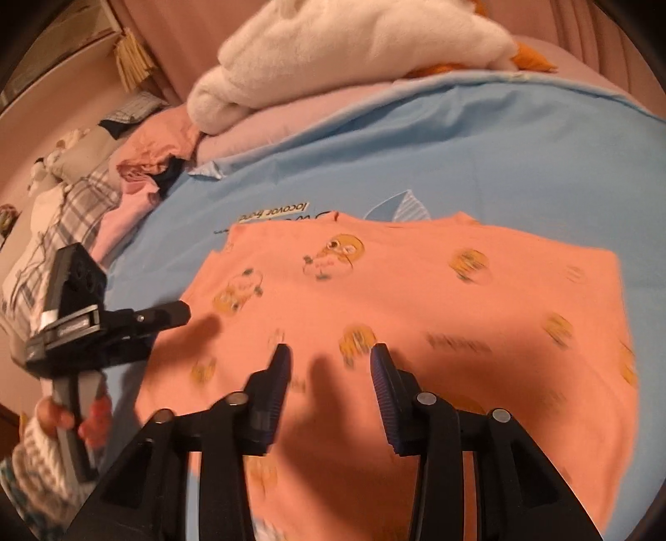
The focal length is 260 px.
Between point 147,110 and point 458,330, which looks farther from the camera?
point 147,110

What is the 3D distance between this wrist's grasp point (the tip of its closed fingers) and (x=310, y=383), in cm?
1.9

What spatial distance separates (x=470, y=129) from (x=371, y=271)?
0.560 ft

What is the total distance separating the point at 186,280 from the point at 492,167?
0.31 m

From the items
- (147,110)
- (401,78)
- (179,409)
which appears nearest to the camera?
(179,409)

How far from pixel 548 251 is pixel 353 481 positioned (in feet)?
0.54

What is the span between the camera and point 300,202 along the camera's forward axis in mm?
239

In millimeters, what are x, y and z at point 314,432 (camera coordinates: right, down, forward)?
(-9, 72, 115)

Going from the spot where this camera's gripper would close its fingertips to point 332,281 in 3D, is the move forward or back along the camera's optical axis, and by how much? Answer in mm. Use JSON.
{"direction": "forward", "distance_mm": 31}

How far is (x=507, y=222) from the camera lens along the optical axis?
14.1 centimetres

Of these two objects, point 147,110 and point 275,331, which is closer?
point 275,331

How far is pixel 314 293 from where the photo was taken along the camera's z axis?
0.16 m

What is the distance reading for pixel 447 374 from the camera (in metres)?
0.11

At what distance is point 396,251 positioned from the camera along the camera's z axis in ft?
0.51

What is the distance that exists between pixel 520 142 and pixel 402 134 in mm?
113

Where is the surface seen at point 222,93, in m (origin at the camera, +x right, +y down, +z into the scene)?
(-0.185, -0.326, 0.315)

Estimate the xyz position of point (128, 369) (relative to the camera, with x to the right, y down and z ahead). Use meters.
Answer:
(-0.216, 0.087, 0.201)

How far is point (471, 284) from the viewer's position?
0.12 meters

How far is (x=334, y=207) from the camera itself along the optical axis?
0.21 m

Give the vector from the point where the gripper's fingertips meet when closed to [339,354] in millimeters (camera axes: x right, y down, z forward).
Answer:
(3, -1, 4)

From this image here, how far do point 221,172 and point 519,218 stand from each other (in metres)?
0.40

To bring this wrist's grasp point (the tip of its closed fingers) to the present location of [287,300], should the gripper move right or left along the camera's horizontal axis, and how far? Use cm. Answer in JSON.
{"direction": "left", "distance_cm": 3.0}

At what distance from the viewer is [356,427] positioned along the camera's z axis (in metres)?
0.11

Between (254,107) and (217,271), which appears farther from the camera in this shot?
(254,107)

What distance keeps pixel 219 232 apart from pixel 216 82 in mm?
281

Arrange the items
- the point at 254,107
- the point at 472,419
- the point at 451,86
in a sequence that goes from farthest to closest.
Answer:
1. the point at 254,107
2. the point at 451,86
3. the point at 472,419

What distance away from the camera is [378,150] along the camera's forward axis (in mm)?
222
